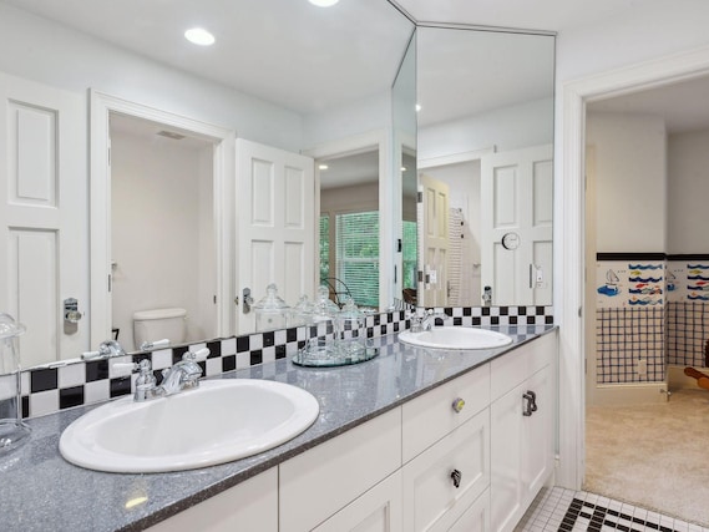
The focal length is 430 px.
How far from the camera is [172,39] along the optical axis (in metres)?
1.21

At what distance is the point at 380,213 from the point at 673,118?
308cm

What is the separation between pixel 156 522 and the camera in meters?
0.60

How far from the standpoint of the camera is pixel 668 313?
388 cm

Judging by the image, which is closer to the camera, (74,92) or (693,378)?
(74,92)

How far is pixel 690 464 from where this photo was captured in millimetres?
2326

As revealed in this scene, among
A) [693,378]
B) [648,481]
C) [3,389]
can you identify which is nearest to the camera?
[3,389]

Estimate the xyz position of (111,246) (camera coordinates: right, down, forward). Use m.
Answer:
(-0.61, -0.05, 1.10)

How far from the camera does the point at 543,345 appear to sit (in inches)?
79.0

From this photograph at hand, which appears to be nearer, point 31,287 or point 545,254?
point 31,287

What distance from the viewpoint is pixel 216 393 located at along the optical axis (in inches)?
43.2

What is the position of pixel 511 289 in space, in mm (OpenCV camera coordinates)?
(832, 126, 2249)

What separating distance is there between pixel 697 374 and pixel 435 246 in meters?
2.88

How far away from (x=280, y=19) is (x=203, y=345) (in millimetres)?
1166

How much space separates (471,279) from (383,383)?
4.04ft

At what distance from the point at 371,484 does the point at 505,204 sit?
1.70 metres

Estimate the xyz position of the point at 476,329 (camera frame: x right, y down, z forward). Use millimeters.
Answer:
(596, 310, 2075)

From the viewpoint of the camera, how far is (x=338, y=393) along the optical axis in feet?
3.64

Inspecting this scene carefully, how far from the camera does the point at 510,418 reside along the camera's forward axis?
5.42 feet

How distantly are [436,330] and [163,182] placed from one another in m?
1.36

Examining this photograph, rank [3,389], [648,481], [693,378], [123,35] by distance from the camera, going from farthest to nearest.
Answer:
1. [693,378]
2. [648,481]
3. [123,35]
4. [3,389]

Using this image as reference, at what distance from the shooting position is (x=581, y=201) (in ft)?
6.95
